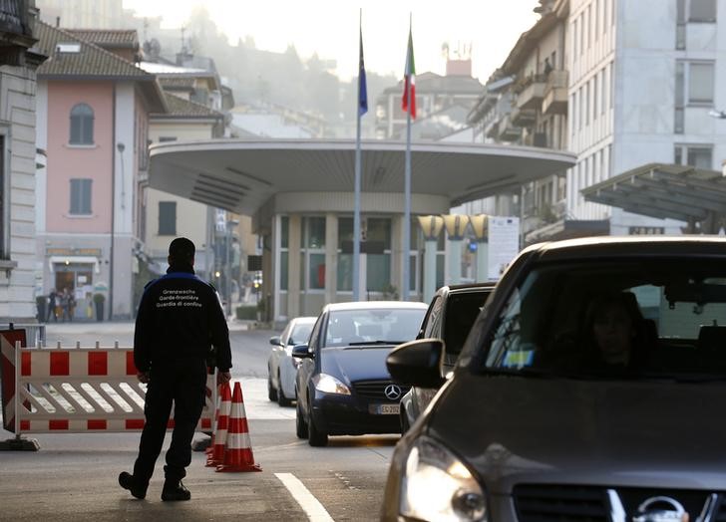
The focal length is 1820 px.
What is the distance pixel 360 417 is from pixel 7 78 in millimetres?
13777

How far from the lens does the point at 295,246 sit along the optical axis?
6994 cm

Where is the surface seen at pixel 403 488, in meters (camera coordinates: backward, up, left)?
(-5.80, -0.73, -0.13)

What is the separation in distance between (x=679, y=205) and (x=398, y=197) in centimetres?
2132

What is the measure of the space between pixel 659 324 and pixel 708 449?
2562mm

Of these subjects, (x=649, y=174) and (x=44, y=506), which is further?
(x=649, y=174)

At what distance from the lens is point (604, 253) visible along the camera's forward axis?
23.5 feet

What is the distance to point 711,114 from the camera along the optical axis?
157 ft

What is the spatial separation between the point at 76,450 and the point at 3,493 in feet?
18.2

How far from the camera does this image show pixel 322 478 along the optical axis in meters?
13.6

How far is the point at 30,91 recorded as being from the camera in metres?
30.2

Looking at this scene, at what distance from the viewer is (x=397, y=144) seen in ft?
212

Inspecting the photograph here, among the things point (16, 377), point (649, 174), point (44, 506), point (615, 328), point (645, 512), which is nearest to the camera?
point (645, 512)

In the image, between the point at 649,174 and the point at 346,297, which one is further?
the point at 346,297

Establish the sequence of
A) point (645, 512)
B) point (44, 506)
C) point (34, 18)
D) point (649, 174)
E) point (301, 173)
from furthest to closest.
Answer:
point (301, 173)
point (649, 174)
point (34, 18)
point (44, 506)
point (645, 512)

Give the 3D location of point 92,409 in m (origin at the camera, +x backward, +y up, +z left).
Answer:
(-19.61, -1.61, 2.92)

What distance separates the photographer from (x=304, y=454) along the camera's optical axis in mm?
16969

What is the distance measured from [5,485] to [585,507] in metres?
8.88

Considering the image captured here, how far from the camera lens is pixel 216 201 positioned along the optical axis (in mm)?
77188

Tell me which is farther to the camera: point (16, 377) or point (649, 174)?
point (649, 174)

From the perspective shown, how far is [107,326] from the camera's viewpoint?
7506 centimetres

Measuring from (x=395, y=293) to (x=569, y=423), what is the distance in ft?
205

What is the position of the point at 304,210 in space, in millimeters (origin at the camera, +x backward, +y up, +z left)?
(-69562, 1927, 2232)
